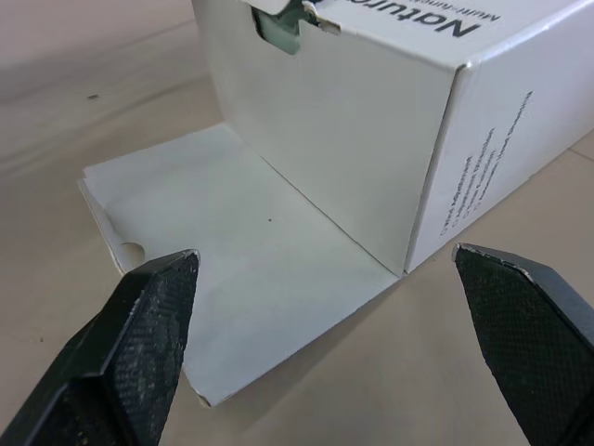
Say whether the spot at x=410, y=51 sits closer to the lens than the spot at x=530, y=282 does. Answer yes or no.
no
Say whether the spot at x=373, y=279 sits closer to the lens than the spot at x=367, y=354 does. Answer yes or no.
no
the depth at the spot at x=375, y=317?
Approximately 137 mm.
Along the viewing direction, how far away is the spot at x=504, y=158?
I'd estimate 133 mm.
